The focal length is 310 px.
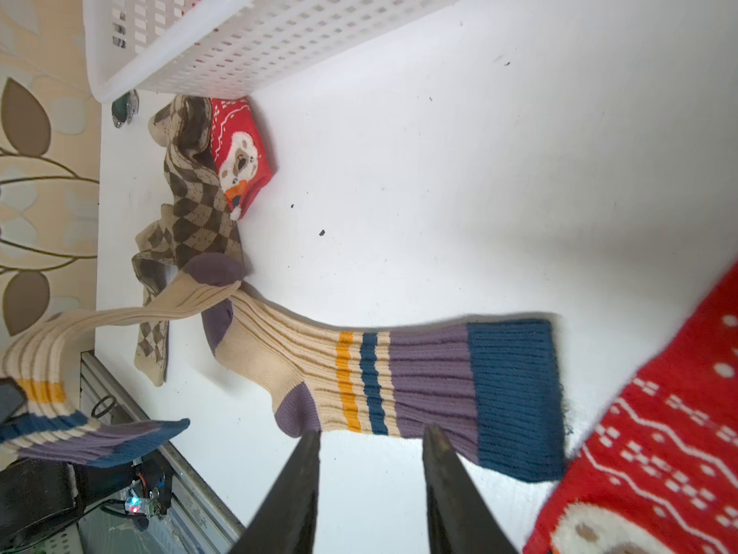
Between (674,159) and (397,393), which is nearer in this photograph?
(674,159)

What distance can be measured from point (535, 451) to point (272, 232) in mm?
230

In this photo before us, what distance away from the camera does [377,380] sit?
0.205 meters

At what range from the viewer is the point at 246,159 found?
0.278m

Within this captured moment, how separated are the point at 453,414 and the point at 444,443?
0.336 feet

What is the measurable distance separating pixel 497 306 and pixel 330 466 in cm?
17.1

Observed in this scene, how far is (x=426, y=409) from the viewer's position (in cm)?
18.9

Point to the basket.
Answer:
(184, 58)

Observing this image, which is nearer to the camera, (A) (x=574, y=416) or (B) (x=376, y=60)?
(A) (x=574, y=416)

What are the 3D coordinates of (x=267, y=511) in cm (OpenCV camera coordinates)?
(-2.2, 4.6, 6.5)

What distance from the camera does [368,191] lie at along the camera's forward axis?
0.211 m

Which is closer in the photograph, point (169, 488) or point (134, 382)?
point (169, 488)

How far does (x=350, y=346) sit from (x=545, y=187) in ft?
0.479

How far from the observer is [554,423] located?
0.496ft

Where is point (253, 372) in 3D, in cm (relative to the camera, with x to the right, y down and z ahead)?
(-10.7, 8.3, 28.6)

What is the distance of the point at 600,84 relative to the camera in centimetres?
14.3

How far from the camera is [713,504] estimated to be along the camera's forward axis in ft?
0.403

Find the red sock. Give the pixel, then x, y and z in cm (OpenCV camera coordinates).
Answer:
(705,407), at (13.0, 4.7, 12.4)

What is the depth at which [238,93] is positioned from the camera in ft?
0.866
